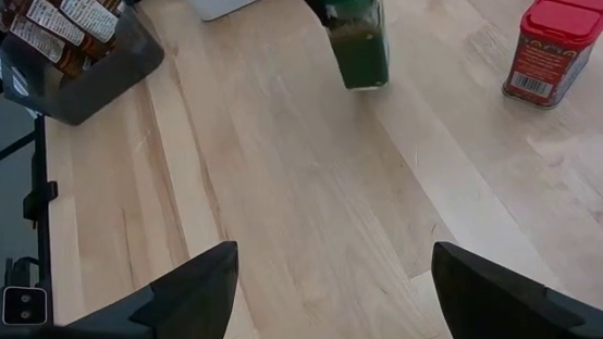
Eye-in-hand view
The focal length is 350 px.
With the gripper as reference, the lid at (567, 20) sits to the right.
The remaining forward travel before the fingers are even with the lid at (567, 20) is 166 millimetres.
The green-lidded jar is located 214 millimetres from the end effector's fingertips.
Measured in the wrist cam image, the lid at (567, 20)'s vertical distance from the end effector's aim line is 83 millimetres up.
